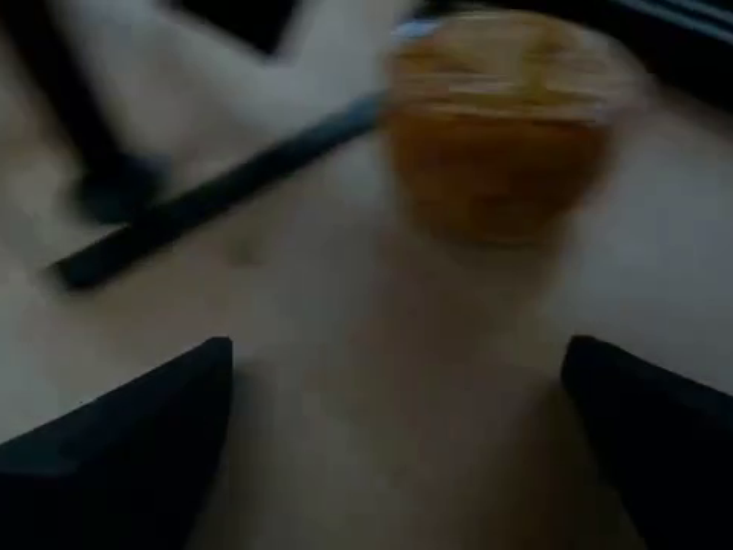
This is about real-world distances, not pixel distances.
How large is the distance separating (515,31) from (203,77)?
0.12m

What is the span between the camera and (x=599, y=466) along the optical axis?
102 mm

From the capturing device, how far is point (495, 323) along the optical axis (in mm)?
123

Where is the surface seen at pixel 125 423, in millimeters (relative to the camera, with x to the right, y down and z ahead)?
(-33, 20, 66)

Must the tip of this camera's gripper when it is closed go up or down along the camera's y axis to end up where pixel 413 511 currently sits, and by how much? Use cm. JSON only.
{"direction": "down", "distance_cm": 2.7}

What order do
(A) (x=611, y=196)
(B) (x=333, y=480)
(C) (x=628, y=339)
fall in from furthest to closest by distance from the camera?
(A) (x=611, y=196)
(C) (x=628, y=339)
(B) (x=333, y=480)

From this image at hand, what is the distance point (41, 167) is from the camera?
155 mm

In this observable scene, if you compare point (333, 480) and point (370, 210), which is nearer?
point (333, 480)

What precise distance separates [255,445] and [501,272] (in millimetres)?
75

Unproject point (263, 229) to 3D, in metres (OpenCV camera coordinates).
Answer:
(-0.029, -0.013, 0.140)

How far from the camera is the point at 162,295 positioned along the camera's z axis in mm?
126

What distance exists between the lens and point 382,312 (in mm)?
124

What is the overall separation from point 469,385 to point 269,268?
5.9cm

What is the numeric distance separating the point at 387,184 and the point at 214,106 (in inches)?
2.86

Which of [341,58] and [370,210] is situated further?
[341,58]

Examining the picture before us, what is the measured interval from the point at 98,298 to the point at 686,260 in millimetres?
156

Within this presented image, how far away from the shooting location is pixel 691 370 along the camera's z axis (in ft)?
0.38

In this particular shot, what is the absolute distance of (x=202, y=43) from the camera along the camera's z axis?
20.2cm

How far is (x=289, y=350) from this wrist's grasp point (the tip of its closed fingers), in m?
0.03

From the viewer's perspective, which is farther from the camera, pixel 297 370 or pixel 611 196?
pixel 611 196

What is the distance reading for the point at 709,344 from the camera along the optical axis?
120mm

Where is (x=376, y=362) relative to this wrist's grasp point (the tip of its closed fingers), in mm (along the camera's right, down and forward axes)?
(-6, 1, 7)

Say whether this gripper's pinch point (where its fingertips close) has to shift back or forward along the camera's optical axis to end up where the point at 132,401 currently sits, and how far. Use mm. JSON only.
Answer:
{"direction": "back", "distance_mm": 36}

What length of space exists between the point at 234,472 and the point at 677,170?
0.15 meters

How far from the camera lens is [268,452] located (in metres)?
0.10

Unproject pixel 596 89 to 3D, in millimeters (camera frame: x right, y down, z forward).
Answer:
(52, -42, 114)

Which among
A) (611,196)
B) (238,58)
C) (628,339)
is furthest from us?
(238,58)
